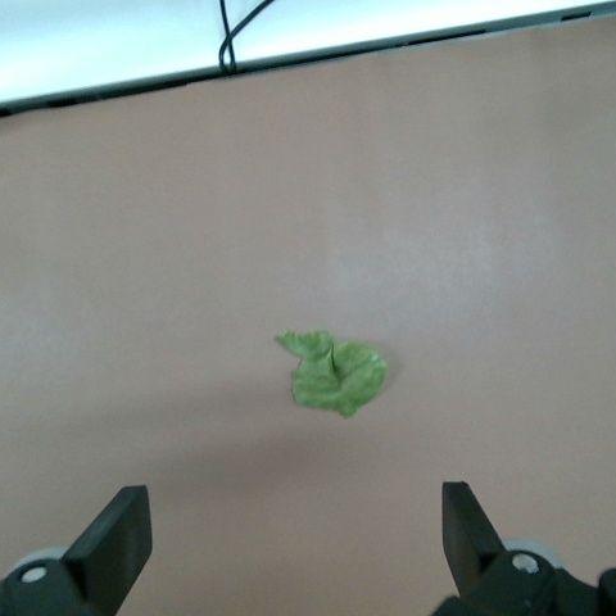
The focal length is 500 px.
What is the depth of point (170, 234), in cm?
61.2
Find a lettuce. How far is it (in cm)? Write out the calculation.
Location: (333, 372)
Edges: (318, 408), (335, 340)
Apparent size = sqrt((335 - 318)^2 + (408 - 340)^2) = 70 px
Physical size: about 8.5 cm
Distance from the camera = focal length * physical size / apparent size = 500 * 8.5 / 70 = 60.7 cm
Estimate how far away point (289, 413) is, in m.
0.600
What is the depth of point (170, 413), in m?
0.606
